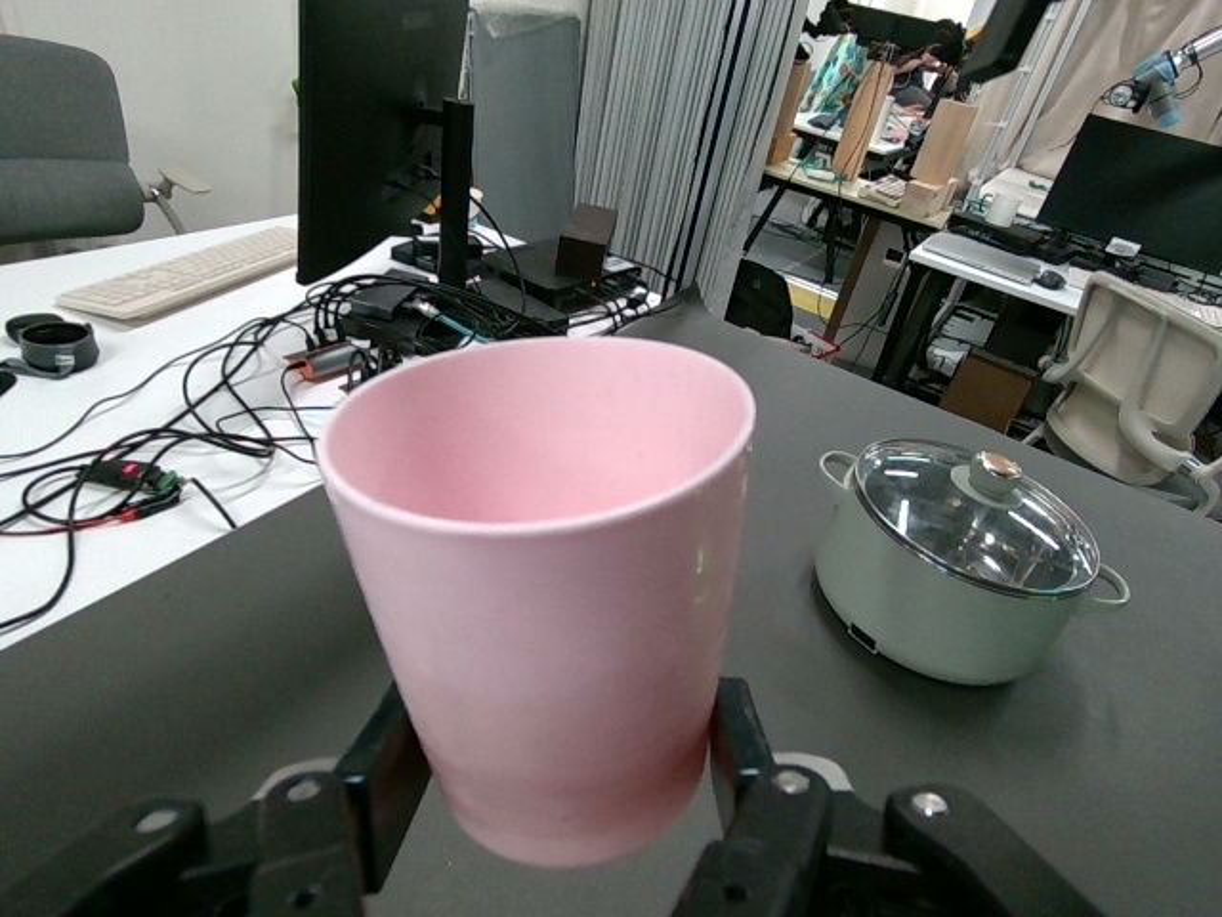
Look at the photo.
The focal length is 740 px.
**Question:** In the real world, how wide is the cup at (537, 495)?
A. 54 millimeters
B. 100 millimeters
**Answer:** A.

